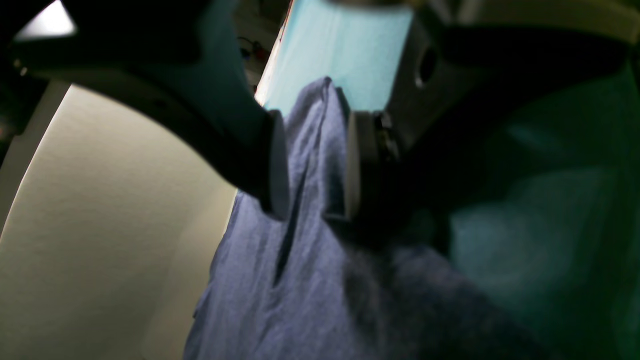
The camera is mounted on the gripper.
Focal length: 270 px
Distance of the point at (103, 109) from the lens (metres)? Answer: About 0.65 metres.
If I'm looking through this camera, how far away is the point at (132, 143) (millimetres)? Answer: About 664 millimetres.
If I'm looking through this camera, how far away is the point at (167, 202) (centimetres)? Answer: About 67 centimetres.
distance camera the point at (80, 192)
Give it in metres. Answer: About 0.60 metres.
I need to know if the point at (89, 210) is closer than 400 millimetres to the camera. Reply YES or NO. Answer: NO.
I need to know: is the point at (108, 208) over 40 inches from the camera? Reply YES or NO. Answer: NO.
